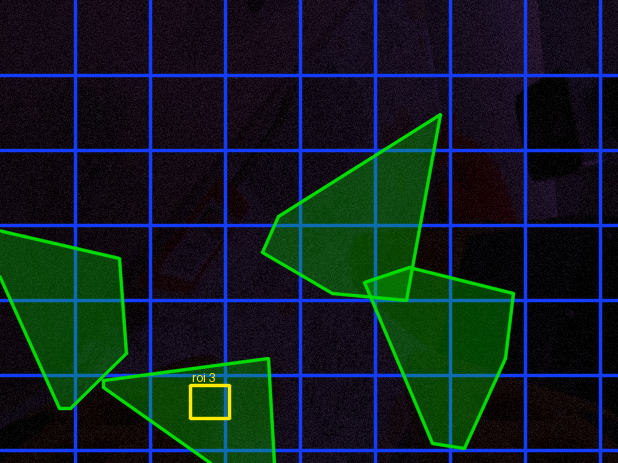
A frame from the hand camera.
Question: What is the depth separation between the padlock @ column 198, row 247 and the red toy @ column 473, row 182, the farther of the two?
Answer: roughly 27.4 cm

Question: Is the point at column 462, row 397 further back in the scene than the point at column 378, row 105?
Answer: no

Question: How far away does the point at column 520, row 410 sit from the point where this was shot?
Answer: roughly 7.0 cm

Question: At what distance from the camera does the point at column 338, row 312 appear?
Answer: roughly 26.3 cm

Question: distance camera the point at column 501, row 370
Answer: roughly 11.1 cm

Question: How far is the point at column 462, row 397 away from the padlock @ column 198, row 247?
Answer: roughly 10.0 cm

